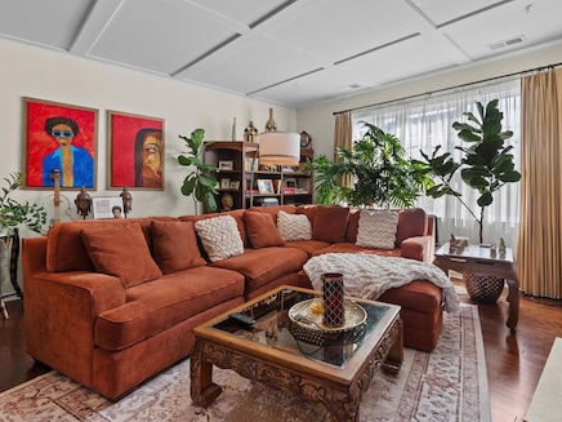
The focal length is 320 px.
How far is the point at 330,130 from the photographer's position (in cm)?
531

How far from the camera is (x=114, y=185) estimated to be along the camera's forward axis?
3.95 m

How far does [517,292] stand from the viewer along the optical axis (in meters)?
2.40

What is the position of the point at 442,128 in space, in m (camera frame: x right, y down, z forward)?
(2.12, -1.08, 3.97)

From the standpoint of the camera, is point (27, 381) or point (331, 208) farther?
point (331, 208)

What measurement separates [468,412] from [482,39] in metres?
3.21

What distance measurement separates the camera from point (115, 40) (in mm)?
3123

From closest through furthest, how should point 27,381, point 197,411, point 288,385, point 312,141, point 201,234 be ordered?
1. point 288,385
2. point 197,411
3. point 27,381
4. point 201,234
5. point 312,141

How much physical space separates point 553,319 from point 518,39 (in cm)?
263

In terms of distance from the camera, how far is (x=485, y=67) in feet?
11.6

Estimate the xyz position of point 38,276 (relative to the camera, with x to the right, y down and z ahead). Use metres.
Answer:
(-1.42, 0.38, 1.99)

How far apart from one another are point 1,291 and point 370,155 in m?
4.17

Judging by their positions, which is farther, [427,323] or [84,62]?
[84,62]

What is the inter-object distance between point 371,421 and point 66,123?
3.92 meters

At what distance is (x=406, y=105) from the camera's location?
14.1 feet

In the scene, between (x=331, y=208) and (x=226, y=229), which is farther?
(x=331, y=208)

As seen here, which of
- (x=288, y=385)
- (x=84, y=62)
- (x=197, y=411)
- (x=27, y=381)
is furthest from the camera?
(x=84, y=62)

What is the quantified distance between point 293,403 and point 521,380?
1326 millimetres

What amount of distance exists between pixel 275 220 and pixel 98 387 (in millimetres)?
2526

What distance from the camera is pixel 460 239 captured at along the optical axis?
2925 millimetres

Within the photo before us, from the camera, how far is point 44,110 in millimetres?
3405

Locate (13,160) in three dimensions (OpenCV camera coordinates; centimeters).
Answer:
(-266, -52, 332)

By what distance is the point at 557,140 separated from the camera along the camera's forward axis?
3.01m
